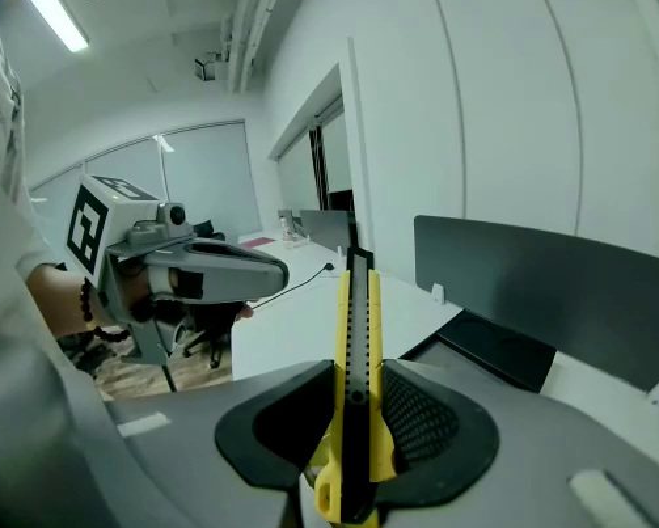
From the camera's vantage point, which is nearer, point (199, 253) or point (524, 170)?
point (199, 253)

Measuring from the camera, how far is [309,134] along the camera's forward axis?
5.219ft

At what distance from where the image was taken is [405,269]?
31.25 inches

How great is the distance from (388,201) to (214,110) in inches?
115.79

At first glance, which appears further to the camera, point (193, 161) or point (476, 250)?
point (193, 161)

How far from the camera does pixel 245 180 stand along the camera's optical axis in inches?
103.14

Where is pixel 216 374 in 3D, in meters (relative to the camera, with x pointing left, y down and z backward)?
(0.902, 0.847, -1.358)

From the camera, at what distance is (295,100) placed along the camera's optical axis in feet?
4.31

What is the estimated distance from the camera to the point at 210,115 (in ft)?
7.10

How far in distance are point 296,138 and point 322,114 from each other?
641mm

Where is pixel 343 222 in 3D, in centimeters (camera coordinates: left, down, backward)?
(-6.9, -20.7, -96.1)

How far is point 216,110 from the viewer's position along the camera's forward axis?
7.134 ft

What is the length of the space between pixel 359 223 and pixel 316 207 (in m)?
1.01

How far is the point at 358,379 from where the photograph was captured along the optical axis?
0.359 ft

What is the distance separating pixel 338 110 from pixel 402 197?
975 mm

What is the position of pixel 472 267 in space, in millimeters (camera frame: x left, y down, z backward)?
(-339, 9, -398)

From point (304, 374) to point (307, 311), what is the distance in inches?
21.44

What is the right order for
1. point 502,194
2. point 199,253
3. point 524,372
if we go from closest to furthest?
point 199,253 → point 524,372 → point 502,194

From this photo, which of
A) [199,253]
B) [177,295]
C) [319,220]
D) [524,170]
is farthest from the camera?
[319,220]

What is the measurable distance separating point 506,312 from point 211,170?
318.9 centimetres

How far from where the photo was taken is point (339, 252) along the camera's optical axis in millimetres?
1078

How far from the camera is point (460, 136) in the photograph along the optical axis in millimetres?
423

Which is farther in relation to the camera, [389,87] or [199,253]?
[389,87]
